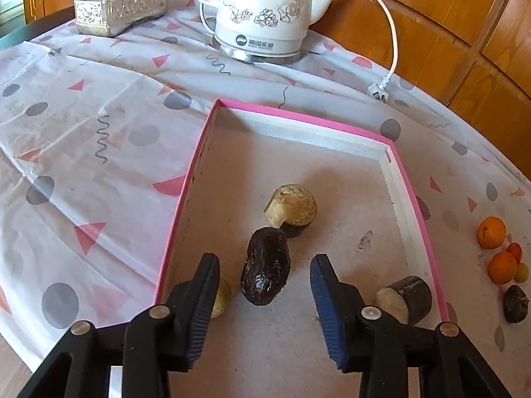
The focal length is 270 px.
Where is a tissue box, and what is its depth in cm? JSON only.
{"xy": [107, 6], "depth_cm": 32.7}
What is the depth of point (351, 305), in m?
0.079
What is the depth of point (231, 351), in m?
0.136
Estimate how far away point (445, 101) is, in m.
0.416
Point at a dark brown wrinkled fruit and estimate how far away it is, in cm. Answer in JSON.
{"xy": [266, 268], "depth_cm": 13.6}
